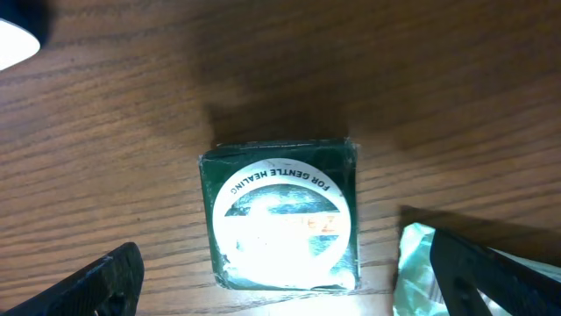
Give the end-effector-frame move to the green box seen at column 280, row 215, all three parts. In cm, please.
Right 0.1 cm / up 0.5 cm / forward 1.9 cm.
